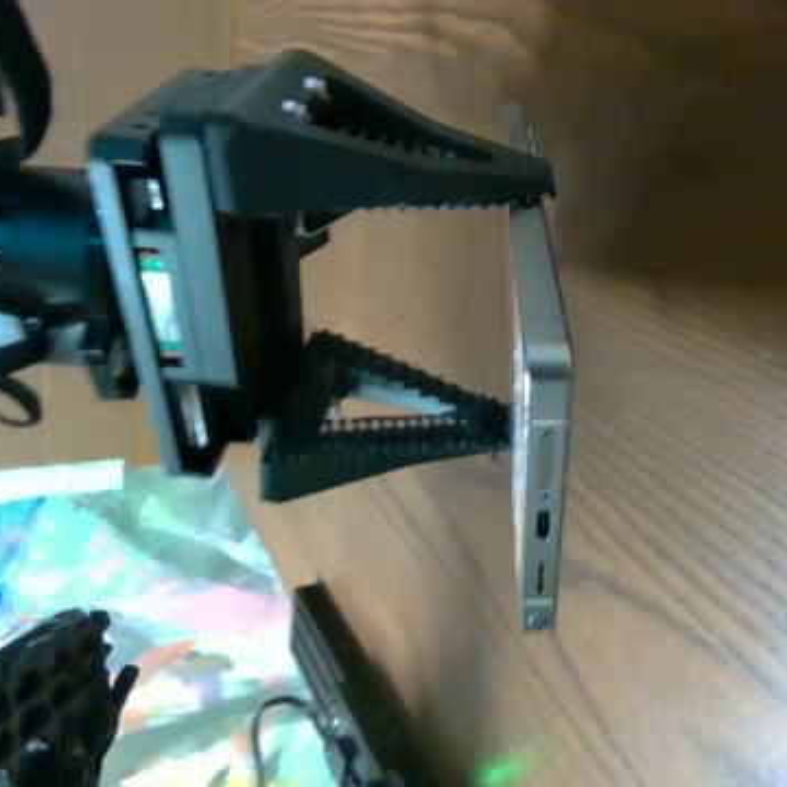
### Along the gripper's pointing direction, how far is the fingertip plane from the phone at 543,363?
About 0.034 metres.

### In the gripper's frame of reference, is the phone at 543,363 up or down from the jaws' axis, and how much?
Up: 0.027 metres.

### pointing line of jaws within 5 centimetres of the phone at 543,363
yes

